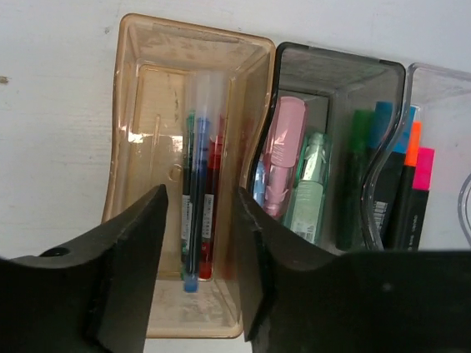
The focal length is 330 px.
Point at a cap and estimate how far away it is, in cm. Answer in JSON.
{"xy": [426, 155], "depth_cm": 24.5}
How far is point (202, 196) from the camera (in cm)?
22.0
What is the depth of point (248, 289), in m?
0.091
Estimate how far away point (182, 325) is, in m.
0.172
